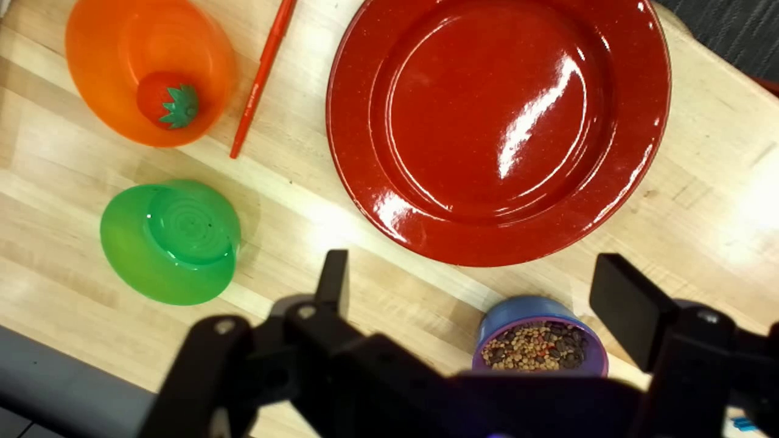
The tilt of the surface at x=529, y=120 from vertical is 90°.
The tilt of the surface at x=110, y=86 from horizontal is 61°.
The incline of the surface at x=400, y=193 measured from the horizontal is 33°.
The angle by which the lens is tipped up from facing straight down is 24°.
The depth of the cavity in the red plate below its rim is 21 mm.
